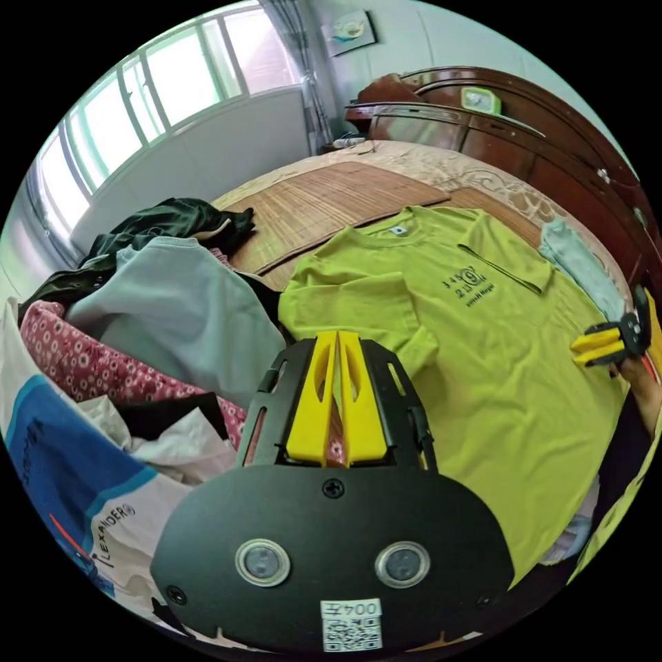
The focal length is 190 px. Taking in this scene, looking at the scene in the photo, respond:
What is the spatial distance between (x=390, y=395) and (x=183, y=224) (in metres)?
0.619

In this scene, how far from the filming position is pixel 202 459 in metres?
0.163

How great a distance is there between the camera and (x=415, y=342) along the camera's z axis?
0.314 m

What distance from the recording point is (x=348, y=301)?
37.7 centimetres

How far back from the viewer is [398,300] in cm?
36.1

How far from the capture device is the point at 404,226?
1.530 feet

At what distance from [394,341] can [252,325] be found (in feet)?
0.782

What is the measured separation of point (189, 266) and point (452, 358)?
0.475 metres

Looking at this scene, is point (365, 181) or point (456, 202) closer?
point (456, 202)

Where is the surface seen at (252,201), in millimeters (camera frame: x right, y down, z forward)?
(-422, -696, 800)

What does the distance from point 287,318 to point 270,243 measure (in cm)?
32.5

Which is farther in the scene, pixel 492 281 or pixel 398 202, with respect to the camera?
pixel 398 202

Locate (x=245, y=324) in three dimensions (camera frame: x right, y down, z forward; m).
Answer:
(-0.145, -0.022, 0.296)

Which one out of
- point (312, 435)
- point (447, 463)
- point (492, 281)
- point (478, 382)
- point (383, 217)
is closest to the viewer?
point (312, 435)

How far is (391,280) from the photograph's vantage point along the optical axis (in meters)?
0.373

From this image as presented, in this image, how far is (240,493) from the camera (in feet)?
0.138

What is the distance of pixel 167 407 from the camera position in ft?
0.547

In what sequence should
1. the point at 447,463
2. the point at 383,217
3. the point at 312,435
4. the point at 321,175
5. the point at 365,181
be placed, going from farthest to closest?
the point at 321,175 > the point at 365,181 > the point at 383,217 > the point at 447,463 > the point at 312,435

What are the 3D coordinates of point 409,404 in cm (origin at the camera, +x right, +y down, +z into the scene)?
(3.2, 2.9, 7.7)

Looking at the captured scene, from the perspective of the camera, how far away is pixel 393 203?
0.548 metres

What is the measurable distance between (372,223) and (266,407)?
0.581 m

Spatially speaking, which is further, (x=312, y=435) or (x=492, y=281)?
(x=492, y=281)

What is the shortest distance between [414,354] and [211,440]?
0.313 m
